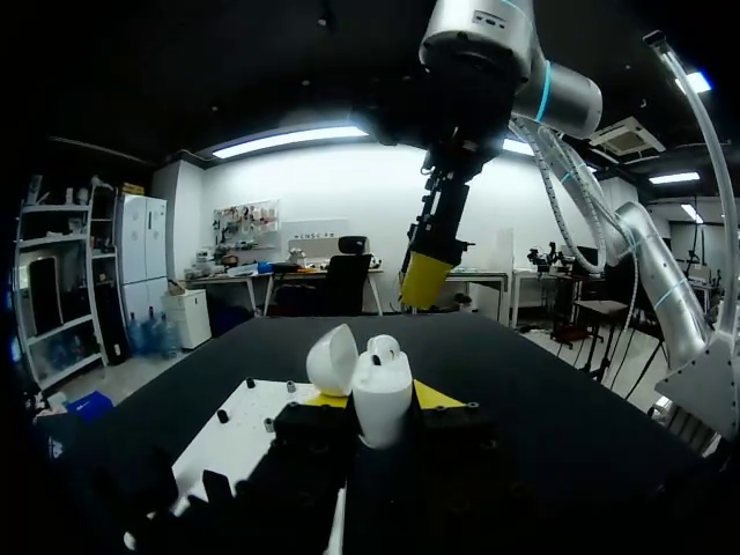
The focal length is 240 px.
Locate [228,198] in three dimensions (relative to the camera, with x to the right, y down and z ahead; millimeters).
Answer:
(-2345, -1376, 2860)

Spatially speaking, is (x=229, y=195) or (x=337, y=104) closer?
(x=337, y=104)

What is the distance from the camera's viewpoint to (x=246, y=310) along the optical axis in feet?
8.714

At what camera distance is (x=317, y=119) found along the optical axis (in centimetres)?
243.8

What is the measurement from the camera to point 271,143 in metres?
2.419

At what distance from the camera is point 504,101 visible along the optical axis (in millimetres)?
114

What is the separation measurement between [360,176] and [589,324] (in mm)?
3665

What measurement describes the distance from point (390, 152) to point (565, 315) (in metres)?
3.143

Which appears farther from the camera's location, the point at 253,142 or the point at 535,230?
the point at 535,230

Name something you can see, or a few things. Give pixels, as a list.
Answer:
- lid (332, 360)

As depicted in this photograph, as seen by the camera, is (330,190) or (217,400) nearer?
(217,400)

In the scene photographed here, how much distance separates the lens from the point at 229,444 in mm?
161

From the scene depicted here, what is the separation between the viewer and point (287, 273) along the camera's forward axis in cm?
245.5

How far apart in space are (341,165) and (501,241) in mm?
2274

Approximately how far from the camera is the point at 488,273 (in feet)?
7.467

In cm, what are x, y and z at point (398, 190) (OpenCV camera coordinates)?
(14.4, -130.0, 294.9)

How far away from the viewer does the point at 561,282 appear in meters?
2.494

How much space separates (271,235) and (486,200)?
9.649ft
